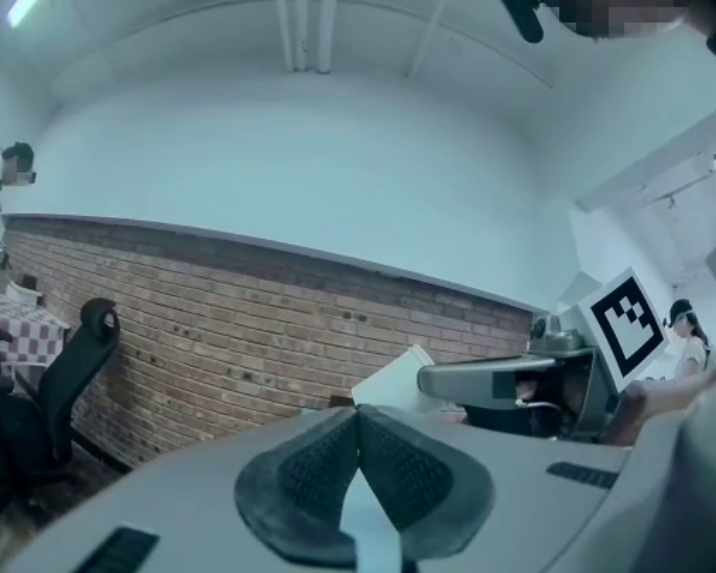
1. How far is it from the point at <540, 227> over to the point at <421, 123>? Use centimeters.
100.7
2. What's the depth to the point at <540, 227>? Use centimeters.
113.5
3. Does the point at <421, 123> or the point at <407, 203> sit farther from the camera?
point at <421, 123>
